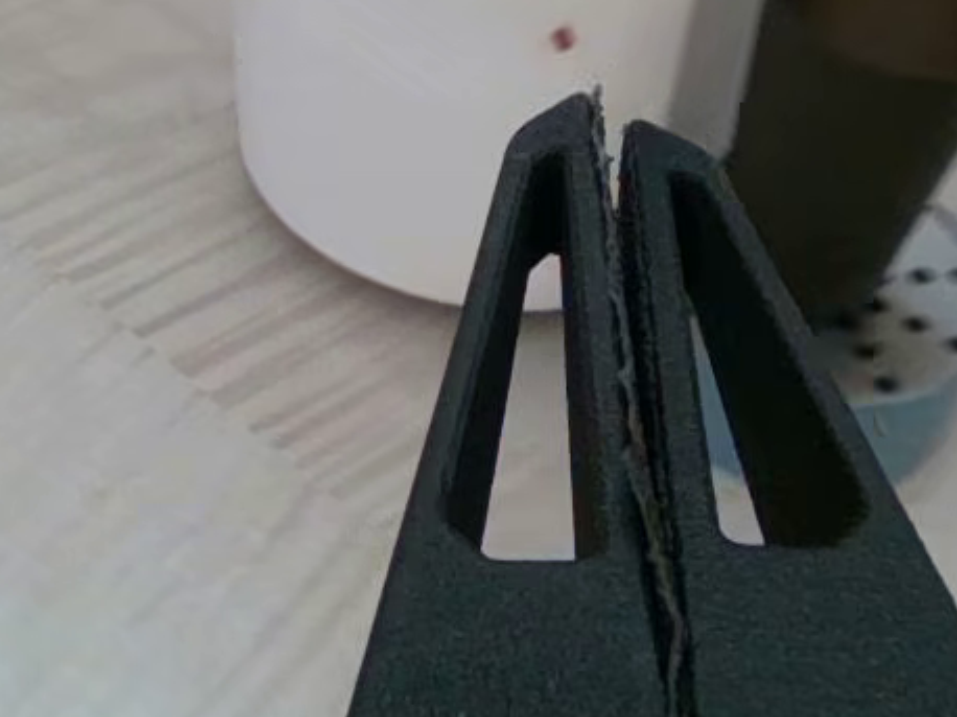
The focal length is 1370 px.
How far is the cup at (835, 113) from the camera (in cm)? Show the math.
Physical size ≈ 6.6 cm
Endpoints: (750, 66), (946, 175)
Size in pixels = sqrt((946 - 750)^2 + (175 - 66)^2) = 224 px
Depth = focal length * physical size / size in pixels = 1370 * 6.6 / 224 = 40.4 cm
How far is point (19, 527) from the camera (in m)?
0.424
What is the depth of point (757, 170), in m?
0.418
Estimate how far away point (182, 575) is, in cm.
41.6
